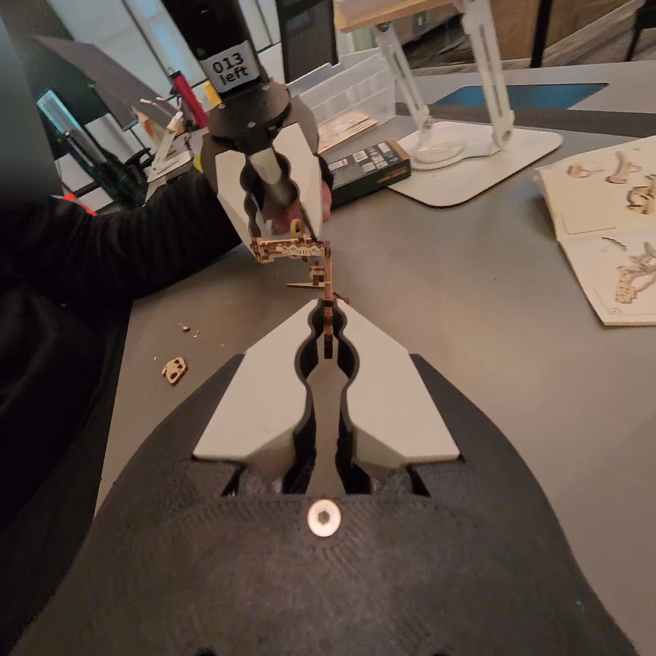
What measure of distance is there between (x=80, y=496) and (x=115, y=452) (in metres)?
0.038

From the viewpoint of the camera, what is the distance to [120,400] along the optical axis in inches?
10.76

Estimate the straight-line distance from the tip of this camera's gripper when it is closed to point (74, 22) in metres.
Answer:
5.520

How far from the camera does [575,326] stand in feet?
0.569

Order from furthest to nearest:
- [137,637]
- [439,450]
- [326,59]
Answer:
1. [326,59]
2. [439,450]
3. [137,637]

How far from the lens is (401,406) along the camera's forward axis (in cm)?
7.6

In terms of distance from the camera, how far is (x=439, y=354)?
0.630 feet

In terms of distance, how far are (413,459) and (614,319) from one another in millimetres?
186

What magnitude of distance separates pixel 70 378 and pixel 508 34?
12.569 ft

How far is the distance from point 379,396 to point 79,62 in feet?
3.848

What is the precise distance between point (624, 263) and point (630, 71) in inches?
14.95

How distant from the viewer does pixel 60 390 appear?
0.846 ft

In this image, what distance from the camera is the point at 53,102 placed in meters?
1.306

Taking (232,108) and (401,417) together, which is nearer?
(401,417)

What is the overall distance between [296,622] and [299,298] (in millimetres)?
255

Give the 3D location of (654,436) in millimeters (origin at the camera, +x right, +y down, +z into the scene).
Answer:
(153, 51, 129)

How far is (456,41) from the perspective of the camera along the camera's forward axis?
352.3 centimetres

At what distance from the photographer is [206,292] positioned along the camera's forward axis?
1.158 feet

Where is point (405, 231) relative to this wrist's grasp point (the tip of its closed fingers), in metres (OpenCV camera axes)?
(0.083, -0.089, 0.144)

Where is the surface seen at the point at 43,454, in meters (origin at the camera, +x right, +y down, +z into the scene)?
(-0.246, 0.110, 0.239)

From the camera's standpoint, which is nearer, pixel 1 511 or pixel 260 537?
pixel 260 537

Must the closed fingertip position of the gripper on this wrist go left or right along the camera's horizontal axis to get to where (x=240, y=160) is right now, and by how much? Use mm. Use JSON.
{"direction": "left", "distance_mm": 68}

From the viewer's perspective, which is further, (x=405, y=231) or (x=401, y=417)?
(x=405, y=231)

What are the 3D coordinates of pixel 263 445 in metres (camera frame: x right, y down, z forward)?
(-0.015, 0.028, 0.065)

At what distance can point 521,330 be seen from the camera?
18.3 cm

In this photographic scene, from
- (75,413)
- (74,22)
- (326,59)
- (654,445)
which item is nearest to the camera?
(654,445)

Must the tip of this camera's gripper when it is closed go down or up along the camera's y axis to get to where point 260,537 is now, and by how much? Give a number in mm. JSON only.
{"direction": "down", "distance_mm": 51}
